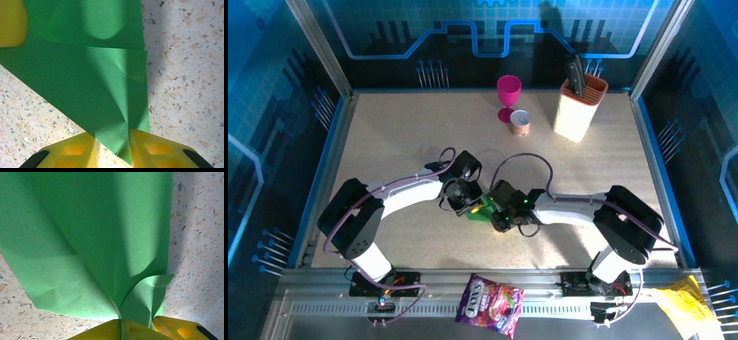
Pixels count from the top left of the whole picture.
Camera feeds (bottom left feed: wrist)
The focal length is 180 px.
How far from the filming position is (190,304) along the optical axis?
0.183 meters

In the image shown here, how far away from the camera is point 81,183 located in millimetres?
86

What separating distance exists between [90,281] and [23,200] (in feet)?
0.195

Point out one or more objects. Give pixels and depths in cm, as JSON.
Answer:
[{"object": "green paper", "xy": [86, 222], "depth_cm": 9.7}]

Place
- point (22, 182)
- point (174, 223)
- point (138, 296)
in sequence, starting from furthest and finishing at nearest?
point (138, 296), point (174, 223), point (22, 182)

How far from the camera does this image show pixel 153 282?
13.9cm

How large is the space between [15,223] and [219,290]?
0.650 ft

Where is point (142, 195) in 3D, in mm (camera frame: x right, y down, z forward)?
(16, -33, 99)

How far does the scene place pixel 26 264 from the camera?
0.097m

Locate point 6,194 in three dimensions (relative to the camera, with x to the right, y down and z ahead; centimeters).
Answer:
(-4.4, -2.6, 7.8)

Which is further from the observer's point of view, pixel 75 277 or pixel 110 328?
pixel 75 277

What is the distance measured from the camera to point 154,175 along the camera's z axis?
9.6 centimetres

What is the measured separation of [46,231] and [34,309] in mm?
55

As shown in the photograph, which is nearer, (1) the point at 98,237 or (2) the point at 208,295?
(1) the point at 98,237

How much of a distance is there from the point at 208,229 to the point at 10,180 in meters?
0.128

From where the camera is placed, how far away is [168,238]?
4.85 inches

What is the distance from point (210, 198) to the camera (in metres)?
0.119

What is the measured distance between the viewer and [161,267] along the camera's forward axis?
0.134 m
